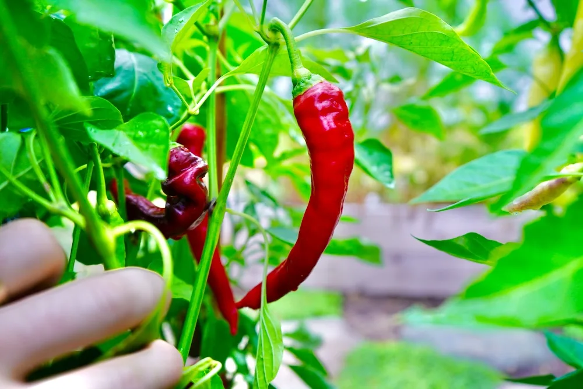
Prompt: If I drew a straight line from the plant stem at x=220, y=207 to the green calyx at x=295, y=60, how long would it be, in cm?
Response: 7.7

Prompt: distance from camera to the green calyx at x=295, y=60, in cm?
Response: 34.1

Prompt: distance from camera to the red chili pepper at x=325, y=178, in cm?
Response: 35.7

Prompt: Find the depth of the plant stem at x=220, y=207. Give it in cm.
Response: 33.5

